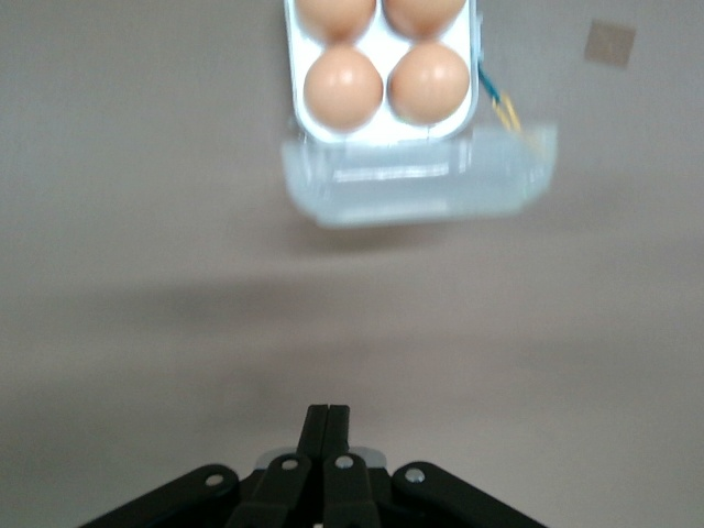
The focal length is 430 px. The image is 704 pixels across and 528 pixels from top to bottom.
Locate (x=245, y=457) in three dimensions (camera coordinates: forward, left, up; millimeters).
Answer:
(296, 77, -132)

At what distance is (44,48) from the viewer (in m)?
0.24

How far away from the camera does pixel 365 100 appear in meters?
0.21

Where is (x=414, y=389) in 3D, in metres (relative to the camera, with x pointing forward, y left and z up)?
(0.293, -0.040, -0.083)

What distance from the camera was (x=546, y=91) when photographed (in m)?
0.26

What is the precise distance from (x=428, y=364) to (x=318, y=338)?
0.253 feet

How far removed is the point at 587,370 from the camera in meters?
0.30

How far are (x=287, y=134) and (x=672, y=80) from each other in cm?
24.1

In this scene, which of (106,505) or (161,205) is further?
(106,505)

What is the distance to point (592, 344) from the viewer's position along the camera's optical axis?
29.4cm

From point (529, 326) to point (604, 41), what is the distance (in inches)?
7.20

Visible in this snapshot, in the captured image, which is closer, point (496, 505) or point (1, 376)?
point (496, 505)

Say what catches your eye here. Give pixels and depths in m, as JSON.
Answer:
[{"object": "lid", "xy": [418, 187], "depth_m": 0.197}]

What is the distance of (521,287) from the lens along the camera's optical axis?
0.930 ft

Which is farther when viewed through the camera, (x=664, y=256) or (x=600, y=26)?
(x=664, y=256)

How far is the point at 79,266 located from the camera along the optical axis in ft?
0.87

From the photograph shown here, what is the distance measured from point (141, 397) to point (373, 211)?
21.4 cm

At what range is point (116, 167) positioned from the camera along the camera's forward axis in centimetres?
25.6
